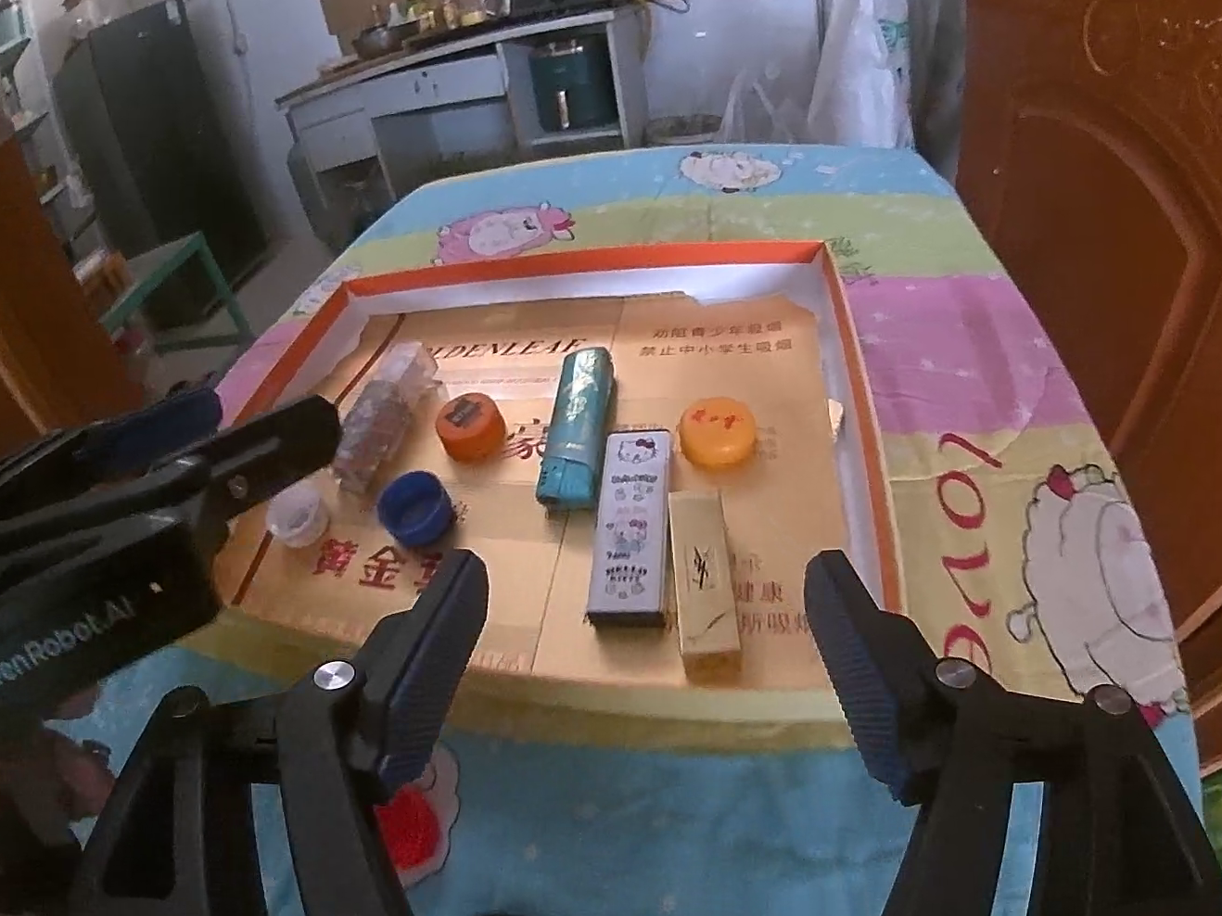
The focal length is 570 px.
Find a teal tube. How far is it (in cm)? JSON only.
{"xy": [586, 387], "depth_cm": 24.3}
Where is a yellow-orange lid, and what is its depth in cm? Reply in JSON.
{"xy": [719, 432], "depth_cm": 21.8}
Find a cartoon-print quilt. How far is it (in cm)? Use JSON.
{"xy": [1029, 570], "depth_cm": 16.9}
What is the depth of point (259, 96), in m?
1.896
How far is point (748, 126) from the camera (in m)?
1.138
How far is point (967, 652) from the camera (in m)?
0.153
